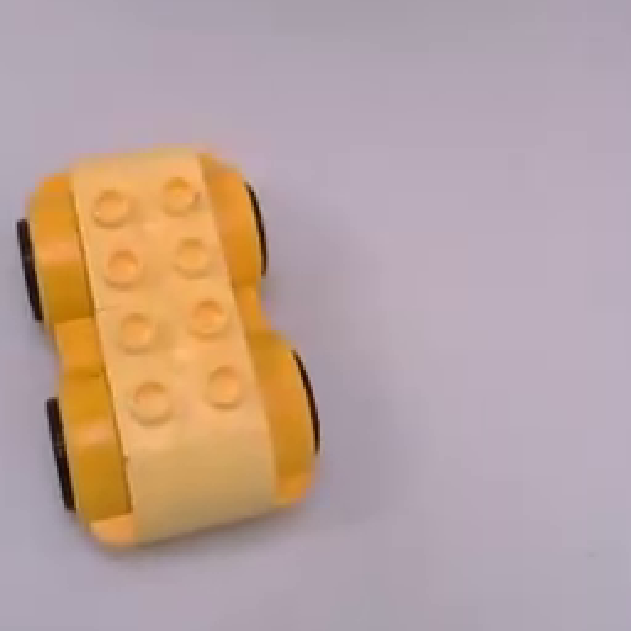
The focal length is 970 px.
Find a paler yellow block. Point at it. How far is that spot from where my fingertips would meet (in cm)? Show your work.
Where the fingertips would meet: at (241, 558), depth ≈ 9.5 cm
Paler yellow block: at (186, 420), depth ≈ 20.5 cm
Forward = object depth - fingertip depth = 20.5 - 9.5 = 11.0 cm
Right of the fingertips ≈ -1.1 cm
Down from the fingertips ≈ 1.1 cm
Total distance = √(forward² + right² + down²) = √(11.0² + (-1.1)² + 1.1²) = 11.1 cm
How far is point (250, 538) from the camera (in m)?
0.232
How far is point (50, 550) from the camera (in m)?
0.226
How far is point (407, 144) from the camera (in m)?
0.289
